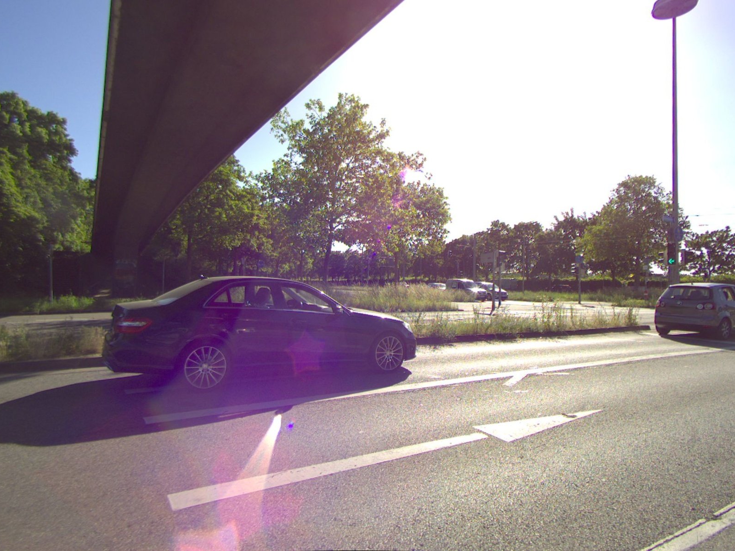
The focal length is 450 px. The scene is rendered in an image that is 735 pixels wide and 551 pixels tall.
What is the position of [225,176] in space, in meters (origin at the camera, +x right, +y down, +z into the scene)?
(-10.28, -6.91, 32.52)

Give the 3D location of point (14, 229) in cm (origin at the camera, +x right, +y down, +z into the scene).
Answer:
(-1833, -230, 2312)

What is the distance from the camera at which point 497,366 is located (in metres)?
7.45

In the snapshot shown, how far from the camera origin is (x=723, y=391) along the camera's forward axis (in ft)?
20.1

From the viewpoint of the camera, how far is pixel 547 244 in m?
70.0

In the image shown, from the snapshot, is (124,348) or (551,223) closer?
(124,348)

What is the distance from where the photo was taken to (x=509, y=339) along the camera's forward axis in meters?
10.8

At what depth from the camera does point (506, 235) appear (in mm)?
76048

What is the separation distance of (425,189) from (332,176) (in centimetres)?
1754

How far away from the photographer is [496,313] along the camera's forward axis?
43.9 feet

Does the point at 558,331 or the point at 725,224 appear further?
the point at 725,224

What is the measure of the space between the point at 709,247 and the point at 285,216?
208 ft

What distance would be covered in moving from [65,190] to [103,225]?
12.4 meters

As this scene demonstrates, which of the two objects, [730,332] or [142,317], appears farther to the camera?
[730,332]

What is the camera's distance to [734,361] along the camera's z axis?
859 cm

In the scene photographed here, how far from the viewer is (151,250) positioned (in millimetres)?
41242

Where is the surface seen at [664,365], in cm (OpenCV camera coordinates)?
(503, 148, 777)

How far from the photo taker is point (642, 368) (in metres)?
7.61

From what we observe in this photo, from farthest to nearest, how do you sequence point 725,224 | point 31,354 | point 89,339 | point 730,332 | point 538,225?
point 538,225 → point 725,224 → point 730,332 → point 31,354 → point 89,339

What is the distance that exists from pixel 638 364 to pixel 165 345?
7.61m

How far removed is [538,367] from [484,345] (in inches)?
86.8

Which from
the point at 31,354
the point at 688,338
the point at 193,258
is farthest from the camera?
the point at 193,258

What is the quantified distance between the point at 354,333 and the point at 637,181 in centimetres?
5613
